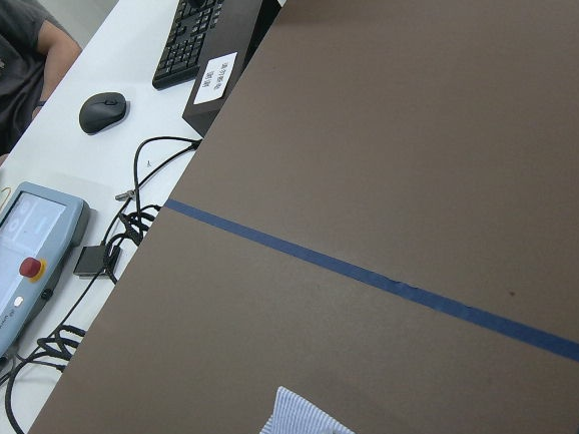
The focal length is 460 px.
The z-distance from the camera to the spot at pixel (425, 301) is 12 inches.
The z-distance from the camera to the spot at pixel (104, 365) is 17 inches.
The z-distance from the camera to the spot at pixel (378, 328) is 12 inches.
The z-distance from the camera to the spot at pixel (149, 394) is 15 inches.
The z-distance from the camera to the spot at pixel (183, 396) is 14 inches.
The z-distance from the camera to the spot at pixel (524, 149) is 13 inches.
